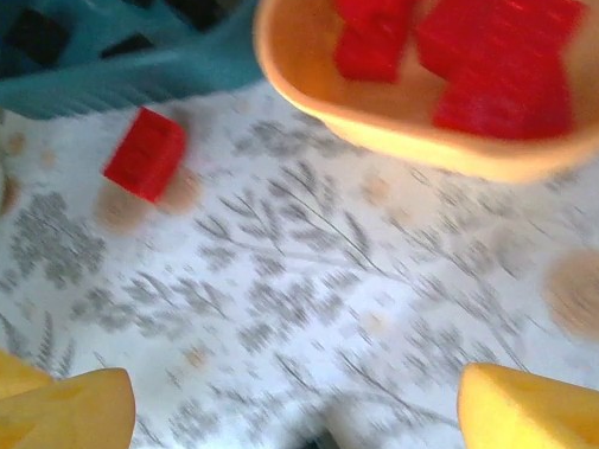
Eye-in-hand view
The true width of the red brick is 3.6 centimeters.
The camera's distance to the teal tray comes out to 25.7 centimeters.
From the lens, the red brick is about 26.8 centimeters away.
